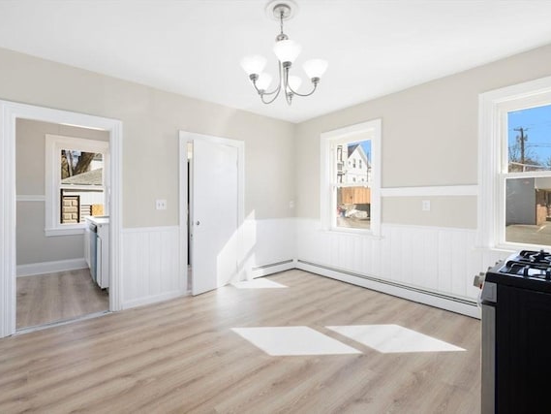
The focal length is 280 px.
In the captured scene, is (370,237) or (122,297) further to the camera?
(370,237)

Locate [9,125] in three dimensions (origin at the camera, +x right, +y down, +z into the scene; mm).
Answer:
(-2370, -724, 2531)

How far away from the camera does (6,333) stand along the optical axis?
253cm

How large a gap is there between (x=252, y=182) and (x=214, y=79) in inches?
64.3

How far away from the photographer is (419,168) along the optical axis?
3353 millimetres

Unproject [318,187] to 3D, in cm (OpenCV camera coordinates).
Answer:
(69, -31, 462)

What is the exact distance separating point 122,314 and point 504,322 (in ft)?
10.7

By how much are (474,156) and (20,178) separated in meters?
6.20

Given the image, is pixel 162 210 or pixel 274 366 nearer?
pixel 274 366

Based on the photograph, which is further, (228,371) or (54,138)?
(54,138)

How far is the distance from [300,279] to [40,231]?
4266 mm

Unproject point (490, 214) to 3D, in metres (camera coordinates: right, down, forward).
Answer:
(2.13, 0.08, 2.82)

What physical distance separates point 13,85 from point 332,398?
11.9 ft

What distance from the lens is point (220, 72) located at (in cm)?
298

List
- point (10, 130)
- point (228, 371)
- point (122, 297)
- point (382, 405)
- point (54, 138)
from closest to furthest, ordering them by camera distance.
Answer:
point (382, 405), point (228, 371), point (10, 130), point (122, 297), point (54, 138)

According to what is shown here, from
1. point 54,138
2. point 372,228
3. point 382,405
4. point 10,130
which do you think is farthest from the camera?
point 54,138

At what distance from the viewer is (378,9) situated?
2027 millimetres

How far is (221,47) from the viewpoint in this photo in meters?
2.50

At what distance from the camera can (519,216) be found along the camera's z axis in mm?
2770

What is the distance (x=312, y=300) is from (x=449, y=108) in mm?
2657

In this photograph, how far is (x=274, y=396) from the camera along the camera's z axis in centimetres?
180

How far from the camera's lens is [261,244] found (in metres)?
4.55

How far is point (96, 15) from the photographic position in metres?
2.08
